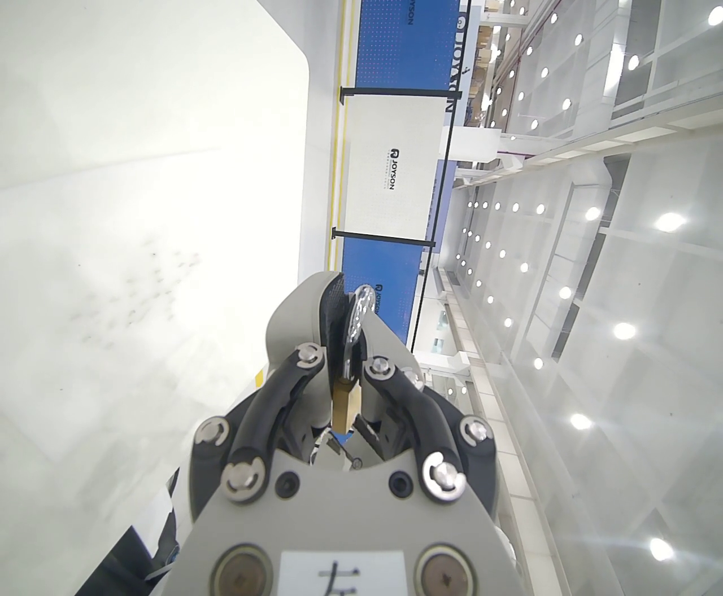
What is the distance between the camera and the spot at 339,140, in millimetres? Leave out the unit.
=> 2824
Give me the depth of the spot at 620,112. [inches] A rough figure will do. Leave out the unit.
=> 260
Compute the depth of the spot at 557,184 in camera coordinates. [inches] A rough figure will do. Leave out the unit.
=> 355
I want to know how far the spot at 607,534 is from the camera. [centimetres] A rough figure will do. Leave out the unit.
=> 578
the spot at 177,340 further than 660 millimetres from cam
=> nope
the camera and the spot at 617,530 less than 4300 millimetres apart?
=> nope
